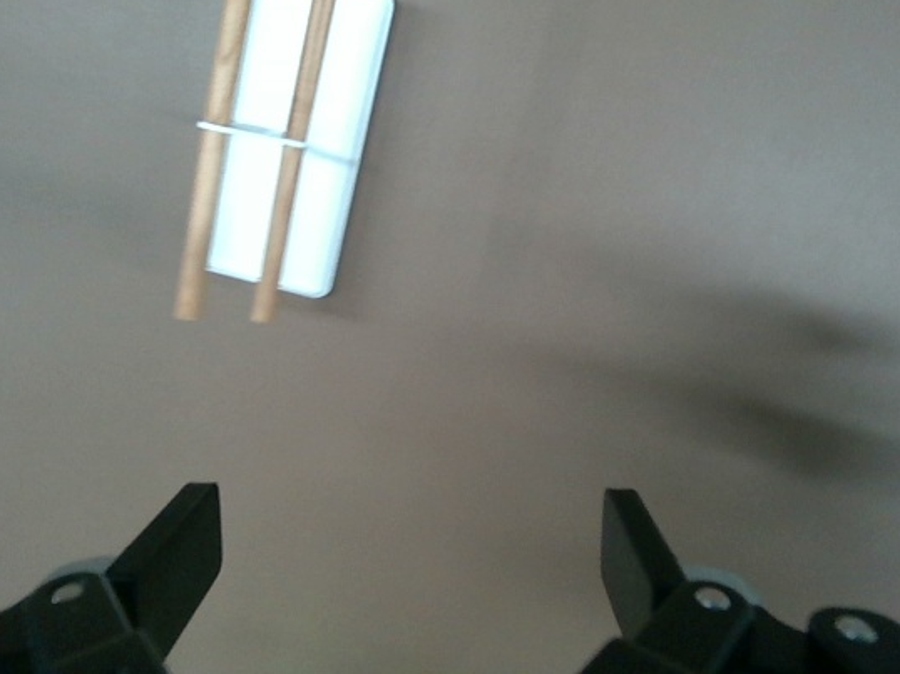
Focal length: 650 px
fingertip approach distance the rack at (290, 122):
25.2 cm
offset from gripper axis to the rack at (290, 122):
left by 9.2 cm and up by 13.8 cm
